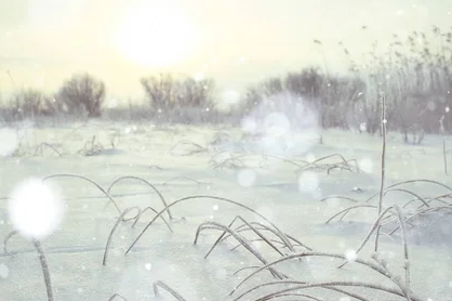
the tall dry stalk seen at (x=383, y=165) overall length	0.50 meters
